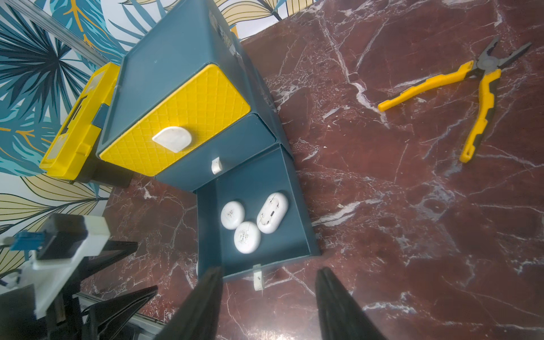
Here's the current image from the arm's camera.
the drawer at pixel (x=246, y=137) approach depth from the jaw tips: 20 centimetres
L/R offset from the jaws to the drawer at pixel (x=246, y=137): 3 centimetres to the left
